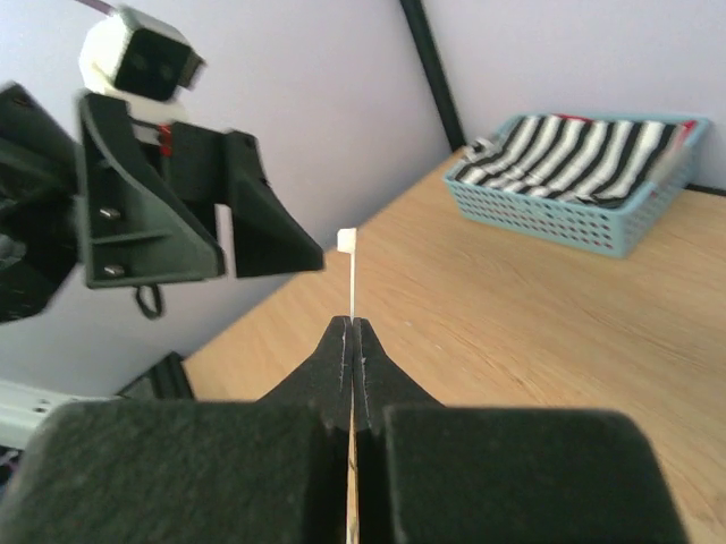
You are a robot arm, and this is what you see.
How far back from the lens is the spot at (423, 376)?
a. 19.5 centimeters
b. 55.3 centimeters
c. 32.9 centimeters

b.

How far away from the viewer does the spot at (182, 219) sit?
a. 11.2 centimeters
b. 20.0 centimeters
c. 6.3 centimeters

b.

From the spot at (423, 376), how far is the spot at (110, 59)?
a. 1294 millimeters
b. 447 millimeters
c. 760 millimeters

b.

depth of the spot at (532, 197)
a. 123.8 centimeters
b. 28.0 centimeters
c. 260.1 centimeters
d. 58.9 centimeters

d.

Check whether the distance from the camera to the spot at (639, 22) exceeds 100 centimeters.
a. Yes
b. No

b.

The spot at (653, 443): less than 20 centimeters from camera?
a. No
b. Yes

a.

